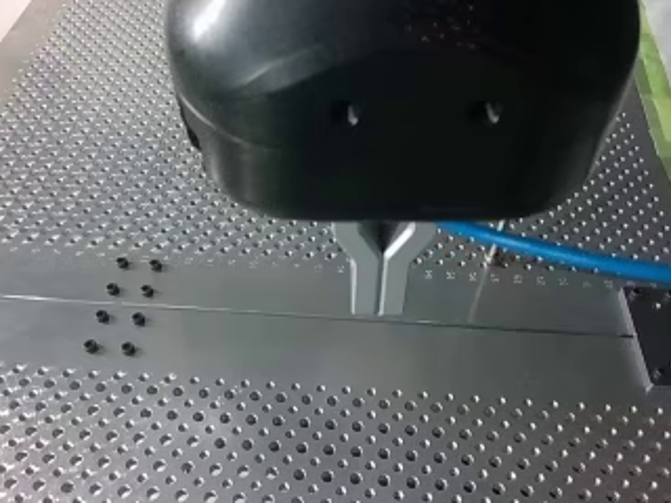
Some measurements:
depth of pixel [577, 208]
About 63.7 centimetres

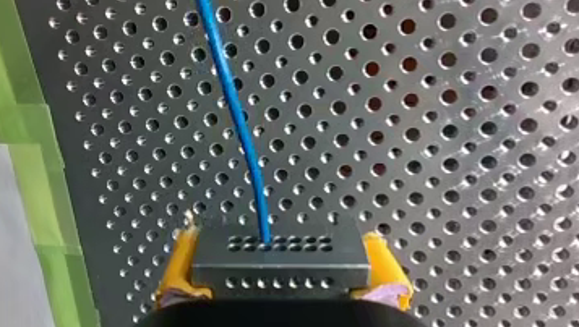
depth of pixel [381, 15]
About 26.8 centimetres

